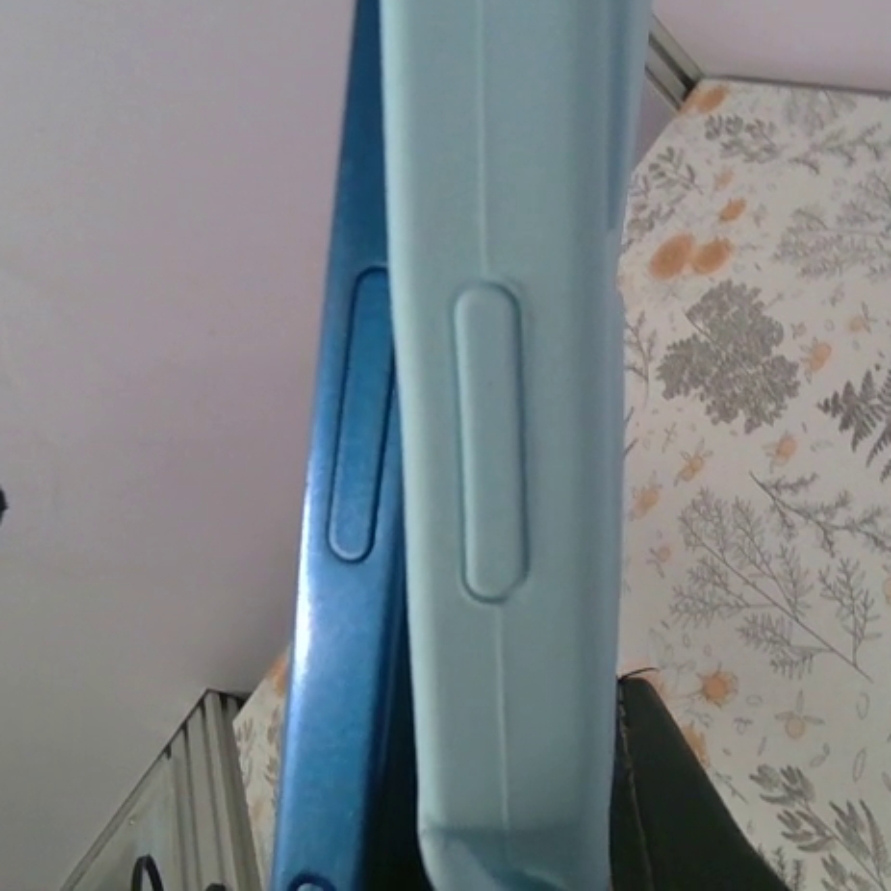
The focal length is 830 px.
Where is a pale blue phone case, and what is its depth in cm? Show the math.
Location: (512, 45)
Opposite edges: (403, 429), (622, 429)
Size in the image = 622 - 403 = 219 px
Real size: about 1.2 cm
Distance = focal length * real size / size in the image = 830 * 1.2 / 219 = 4.5 cm
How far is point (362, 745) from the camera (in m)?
0.062
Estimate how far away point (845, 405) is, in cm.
43.9
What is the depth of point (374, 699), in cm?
6.2
